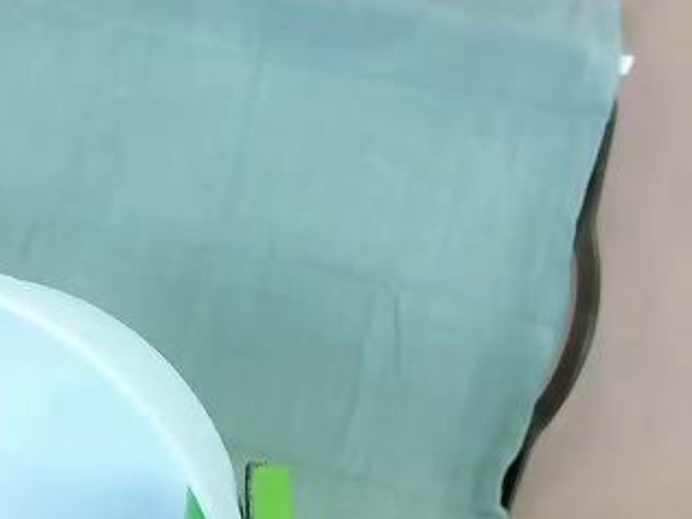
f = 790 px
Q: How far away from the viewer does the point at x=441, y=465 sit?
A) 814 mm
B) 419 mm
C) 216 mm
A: B
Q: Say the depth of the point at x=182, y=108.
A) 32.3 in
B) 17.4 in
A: B
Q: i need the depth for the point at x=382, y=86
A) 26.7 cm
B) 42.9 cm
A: B
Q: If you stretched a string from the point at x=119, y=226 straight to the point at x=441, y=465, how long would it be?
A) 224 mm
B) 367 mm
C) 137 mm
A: A
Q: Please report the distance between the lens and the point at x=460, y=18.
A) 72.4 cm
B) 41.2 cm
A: B
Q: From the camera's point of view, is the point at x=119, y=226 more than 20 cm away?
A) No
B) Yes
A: B
